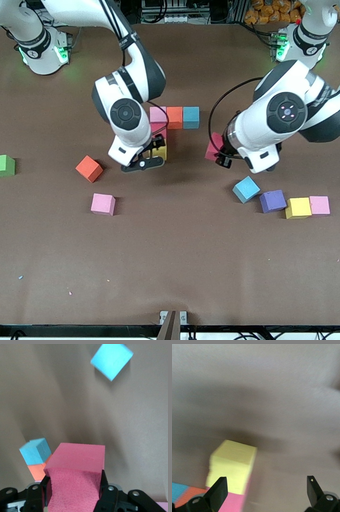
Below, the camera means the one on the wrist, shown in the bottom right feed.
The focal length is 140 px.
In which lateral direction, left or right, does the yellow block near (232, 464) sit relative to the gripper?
left
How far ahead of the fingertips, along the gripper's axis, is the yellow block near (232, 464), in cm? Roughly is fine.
4
